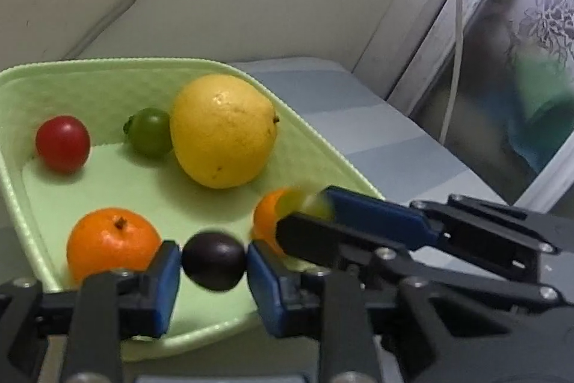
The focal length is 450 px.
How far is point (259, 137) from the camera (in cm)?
24.1
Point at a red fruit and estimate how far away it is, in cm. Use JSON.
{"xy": [61, 137], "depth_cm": 22.8}
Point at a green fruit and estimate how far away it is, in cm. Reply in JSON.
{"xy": [148, 128], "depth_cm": 26.4}
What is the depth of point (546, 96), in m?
0.462
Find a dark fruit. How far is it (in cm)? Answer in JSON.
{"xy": [215, 259], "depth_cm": 13.8}
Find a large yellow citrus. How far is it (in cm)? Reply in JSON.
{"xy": [221, 123], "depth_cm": 23.3}
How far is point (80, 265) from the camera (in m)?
0.169
